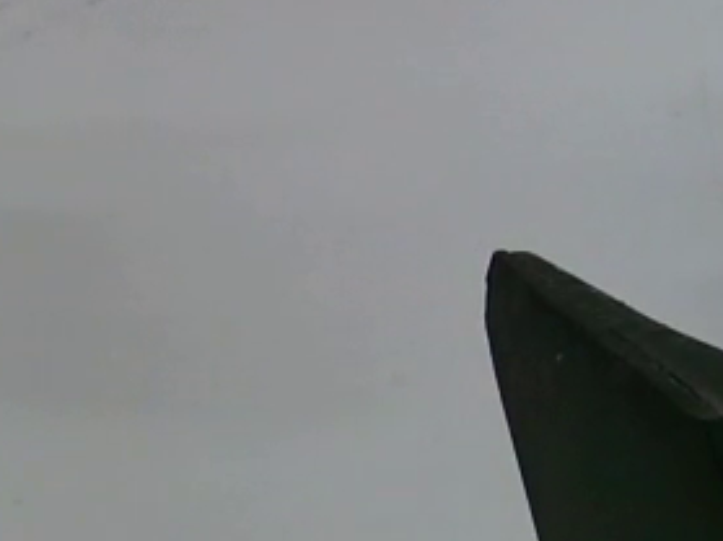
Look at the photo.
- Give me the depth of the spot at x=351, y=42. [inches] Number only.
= 18.6
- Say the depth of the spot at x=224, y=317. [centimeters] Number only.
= 41.6
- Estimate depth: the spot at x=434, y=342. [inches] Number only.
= 16.0
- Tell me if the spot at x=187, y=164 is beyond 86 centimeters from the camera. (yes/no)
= No.
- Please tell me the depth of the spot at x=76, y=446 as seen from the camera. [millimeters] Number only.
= 396
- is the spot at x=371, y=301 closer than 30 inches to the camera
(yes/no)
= Yes.
